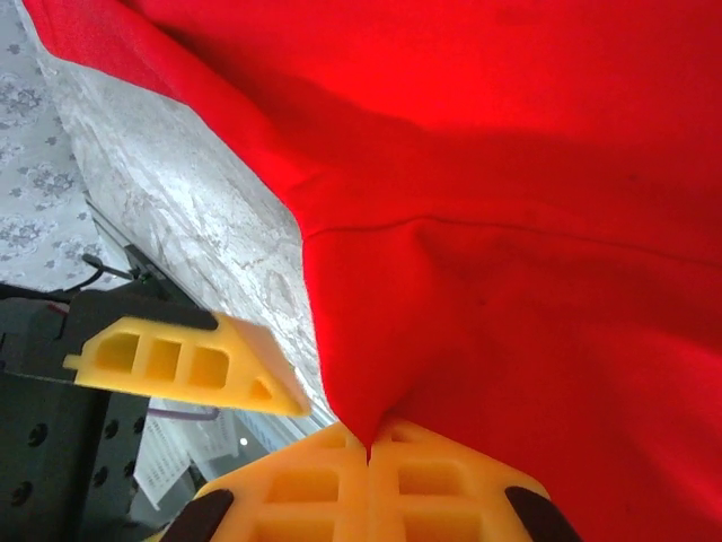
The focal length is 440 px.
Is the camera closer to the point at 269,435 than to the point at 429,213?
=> no
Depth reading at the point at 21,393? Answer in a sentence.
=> The photo places the point at 21,393 at a depth of 12.2 centimeters.
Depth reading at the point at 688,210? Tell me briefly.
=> The depth of the point at 688,210 is 8.7 centimeters.
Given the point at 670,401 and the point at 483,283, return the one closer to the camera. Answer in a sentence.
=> From the camera's viewpoint, the closer of the point at 670,401 and the point at 483,283 is the point at 670,401.
